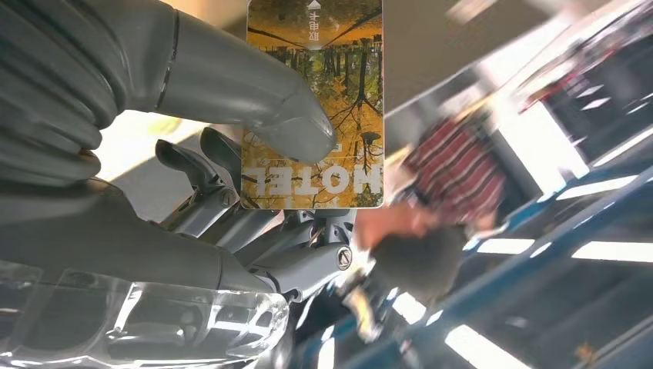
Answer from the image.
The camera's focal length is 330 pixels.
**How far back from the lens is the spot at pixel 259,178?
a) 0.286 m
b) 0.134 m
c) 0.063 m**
b) 0.134 m

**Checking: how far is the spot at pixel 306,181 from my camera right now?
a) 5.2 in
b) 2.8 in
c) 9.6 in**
a) 5.2 in

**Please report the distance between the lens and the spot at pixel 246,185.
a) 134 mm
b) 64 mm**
a) 134 mm

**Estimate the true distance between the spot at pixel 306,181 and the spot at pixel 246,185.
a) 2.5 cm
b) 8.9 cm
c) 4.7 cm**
a) 2.5 cm

